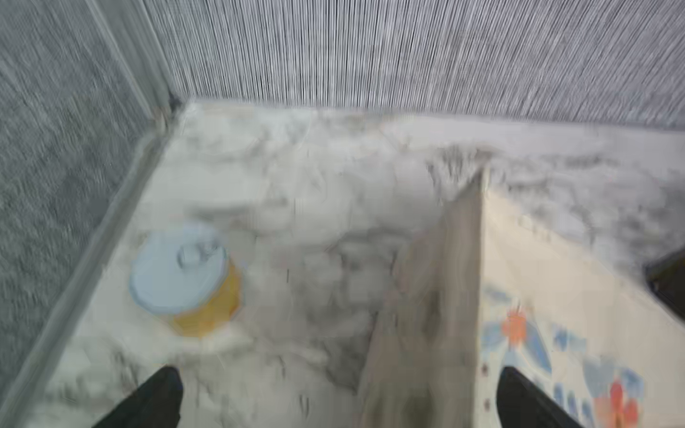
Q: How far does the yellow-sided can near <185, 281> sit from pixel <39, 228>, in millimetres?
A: 194 mm
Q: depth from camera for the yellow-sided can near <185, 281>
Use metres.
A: 0.238 m
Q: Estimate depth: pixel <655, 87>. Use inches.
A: 17.4 in
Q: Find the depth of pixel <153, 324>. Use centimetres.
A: 27.8 cm
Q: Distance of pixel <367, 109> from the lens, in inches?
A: 18.5 in
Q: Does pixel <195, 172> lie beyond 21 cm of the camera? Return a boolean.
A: true
